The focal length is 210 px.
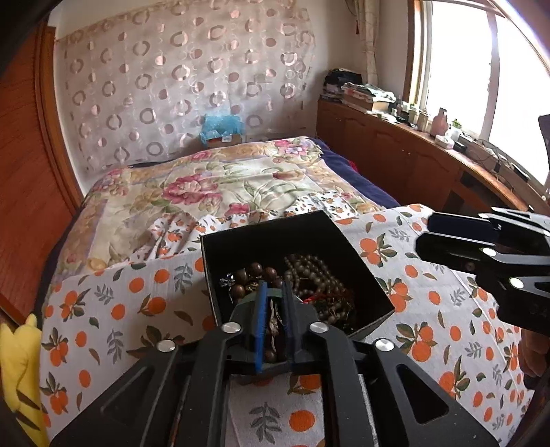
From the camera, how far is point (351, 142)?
161.7 cm

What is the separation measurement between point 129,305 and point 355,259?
239mm

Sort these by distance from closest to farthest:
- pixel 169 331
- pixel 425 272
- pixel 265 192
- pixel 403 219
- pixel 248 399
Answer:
pixel 248 399 < pixel 169 331 < pixel 425 272 < pixel 403 219 < pixel 265 192

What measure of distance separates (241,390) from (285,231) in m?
0.15

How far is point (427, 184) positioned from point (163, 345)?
1453 millimetres

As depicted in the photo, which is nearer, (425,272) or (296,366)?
(296,366)

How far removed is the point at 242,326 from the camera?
0.270 ft

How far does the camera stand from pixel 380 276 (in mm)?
226

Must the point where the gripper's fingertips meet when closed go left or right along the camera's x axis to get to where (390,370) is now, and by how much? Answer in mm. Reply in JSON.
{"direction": "right", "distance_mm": 39}

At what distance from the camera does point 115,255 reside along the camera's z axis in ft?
1.88

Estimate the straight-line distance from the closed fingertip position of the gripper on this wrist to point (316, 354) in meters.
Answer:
0.06

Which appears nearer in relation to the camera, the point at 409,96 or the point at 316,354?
the point at 316,354

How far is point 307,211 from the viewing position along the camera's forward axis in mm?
731

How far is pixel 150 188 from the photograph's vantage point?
2.981 feet

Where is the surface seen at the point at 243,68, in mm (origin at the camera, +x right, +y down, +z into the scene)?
(-264, -1420, 1391)

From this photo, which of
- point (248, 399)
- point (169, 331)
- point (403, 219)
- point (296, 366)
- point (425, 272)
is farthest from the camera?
point (403, 219)

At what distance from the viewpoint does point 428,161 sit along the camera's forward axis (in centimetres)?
98.8

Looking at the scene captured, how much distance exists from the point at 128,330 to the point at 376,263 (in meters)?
0.29

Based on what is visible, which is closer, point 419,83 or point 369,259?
point 369,259

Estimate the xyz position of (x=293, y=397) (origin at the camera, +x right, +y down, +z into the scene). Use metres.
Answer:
(0.015, 0.134, 0.135)

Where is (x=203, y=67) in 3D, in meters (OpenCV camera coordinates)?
(-0.589, -1.372, 1.274)

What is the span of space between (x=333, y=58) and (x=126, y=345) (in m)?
2.40

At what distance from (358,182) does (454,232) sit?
0.93 metres

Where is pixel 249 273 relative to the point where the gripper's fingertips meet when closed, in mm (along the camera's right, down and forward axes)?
(-23, 2, 61)

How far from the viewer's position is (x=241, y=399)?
0.13 metres

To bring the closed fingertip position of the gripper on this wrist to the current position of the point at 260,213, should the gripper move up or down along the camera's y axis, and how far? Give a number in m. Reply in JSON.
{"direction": "up", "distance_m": 0.102}

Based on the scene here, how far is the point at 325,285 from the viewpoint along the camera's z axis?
0.20 m
